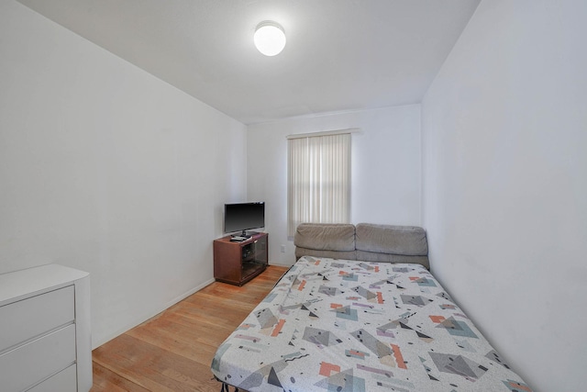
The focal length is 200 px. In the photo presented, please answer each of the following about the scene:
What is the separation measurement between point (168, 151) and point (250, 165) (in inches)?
63.2

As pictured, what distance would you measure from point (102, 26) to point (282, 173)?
8.65 feet

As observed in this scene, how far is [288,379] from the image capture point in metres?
0.93

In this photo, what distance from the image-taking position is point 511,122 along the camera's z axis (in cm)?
105

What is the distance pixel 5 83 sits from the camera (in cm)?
131

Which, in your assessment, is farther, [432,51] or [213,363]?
[432,51]

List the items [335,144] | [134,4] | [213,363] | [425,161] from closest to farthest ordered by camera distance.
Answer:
[213,363] < [134,4] < [425,161] < [335,144]

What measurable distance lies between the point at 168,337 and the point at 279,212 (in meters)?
2.28

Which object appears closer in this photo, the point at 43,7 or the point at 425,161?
the point at 43,7

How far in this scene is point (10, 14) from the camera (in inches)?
52.3

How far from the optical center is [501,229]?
115cm

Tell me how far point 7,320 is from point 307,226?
9.00ft

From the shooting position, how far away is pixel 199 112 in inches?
111

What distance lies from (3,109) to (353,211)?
3.59 meters

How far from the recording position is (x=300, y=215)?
3.52 m

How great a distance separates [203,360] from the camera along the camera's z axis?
1.62m

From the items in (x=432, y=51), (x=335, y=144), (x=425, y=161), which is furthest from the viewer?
(x=335, y=144)

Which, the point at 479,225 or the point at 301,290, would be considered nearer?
the point at 479,225

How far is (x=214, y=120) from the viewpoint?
3.10 metres

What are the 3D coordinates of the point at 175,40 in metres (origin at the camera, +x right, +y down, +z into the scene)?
(-1.00, -1.32, 1.68)

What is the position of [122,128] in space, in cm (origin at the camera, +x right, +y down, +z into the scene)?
(-168, -66, 195)

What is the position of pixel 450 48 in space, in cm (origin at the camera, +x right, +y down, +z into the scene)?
(142, -133, 179)

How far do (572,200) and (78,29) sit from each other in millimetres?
3206
